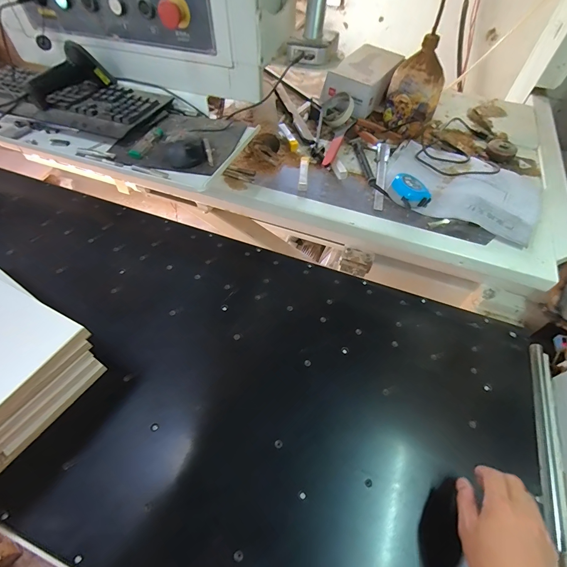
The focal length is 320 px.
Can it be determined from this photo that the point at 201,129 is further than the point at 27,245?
No

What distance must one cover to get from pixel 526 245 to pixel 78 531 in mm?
821

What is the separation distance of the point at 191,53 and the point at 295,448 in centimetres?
72.9

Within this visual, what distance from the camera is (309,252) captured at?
1640 millimetres

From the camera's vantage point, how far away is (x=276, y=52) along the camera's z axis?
1.925 feet

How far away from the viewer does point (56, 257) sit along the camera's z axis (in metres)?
0.72

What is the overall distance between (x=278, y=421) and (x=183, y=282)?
1.115 ft

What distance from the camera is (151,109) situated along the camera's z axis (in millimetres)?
605

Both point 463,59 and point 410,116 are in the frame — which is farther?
point 463,59

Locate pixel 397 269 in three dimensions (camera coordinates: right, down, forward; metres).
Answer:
(0.375, -0.046, 1.040)

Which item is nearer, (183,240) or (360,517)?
(360,517)

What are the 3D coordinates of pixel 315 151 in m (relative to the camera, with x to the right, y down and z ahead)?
(0.071, -0.294, 0.700)

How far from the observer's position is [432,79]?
0.66m

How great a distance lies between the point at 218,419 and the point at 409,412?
0.32 metres

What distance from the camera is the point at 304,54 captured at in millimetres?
558

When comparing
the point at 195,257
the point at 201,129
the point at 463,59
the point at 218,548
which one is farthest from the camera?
the point at 463,59

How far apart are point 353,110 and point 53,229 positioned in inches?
30.77

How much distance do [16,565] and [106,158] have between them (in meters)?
1.49

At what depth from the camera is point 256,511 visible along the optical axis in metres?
0.45

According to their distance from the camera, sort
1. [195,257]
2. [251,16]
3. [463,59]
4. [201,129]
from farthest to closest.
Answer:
[463,59] → [195,257] → [201,129] → [251,16]

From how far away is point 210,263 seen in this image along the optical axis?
2.321 ft

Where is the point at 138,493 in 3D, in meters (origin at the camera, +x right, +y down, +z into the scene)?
(-0.210, 0.303, 0.455)

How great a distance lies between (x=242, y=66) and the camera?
57.5cm
